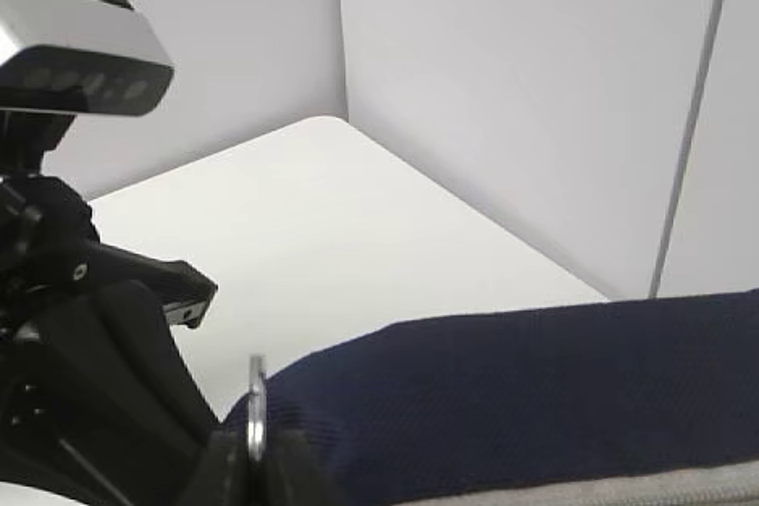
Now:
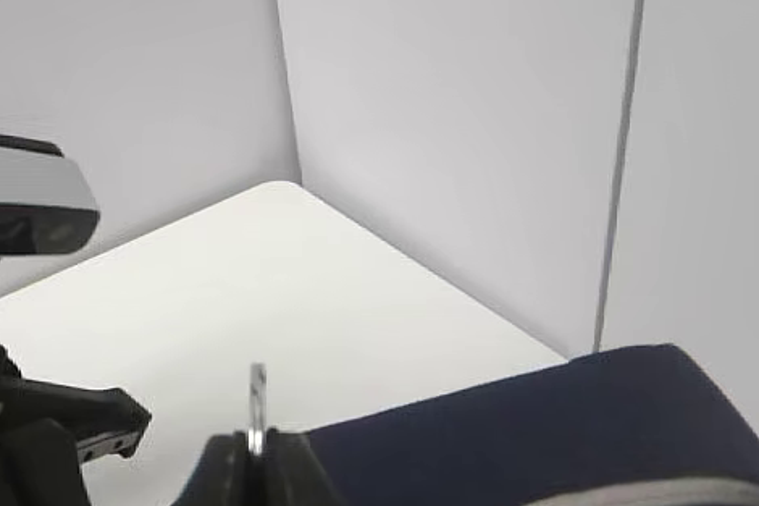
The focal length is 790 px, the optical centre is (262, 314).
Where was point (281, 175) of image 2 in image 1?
[328, 110]
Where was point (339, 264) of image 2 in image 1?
[382, 198]
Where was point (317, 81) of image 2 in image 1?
[369, 9]
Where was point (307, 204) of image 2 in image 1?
[351, 138]
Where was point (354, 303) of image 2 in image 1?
[395, 237]
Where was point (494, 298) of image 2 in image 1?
[540, 238]
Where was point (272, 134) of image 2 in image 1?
[318, 65]
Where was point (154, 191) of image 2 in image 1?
[196, 118]
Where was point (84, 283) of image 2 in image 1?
[124, 207]
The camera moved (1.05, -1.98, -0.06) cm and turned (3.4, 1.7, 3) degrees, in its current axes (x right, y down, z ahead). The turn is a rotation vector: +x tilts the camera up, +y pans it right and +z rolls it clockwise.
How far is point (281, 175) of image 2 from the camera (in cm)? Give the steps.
Same point in image 1: (328, 110)
Lens distortion: small
Without the rotation = (328, 110) rotated by (-3.4, -1.7, -3) degrees = (294, 157)
Disparity in y = 157 - 175 = -18 px
Pixels from centre = 157 - 314 = -157 px
Depth = (focal length * move down - pixels from centre * move ahead) / disparity = (790 * (-1.98) - (-157) * (-0.06)) / (-18) = (-1564.2 - 9.42) / (-18) = -1573.62 / (-18) = 87.4 cm
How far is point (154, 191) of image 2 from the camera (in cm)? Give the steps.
Same point in image 1: (196, 118)
Lens distortion: small
Without the rotation = (196, 118) rotated by (-3.4, -1.7, -3) degrees = (164, 171)
Disparity in y = 171 - 191 = -20 px
Pixels from centre = 171 - 314 = -143 px
Depth = (focal length * move down - pixels from centre * move ahead) / disparity = (790 * (-1.98) - (-143) * (-0.06)) / (-20) = (-1564.2 - 8.58) / (-20) = -1572.78 / (-20) = 78.6 cm
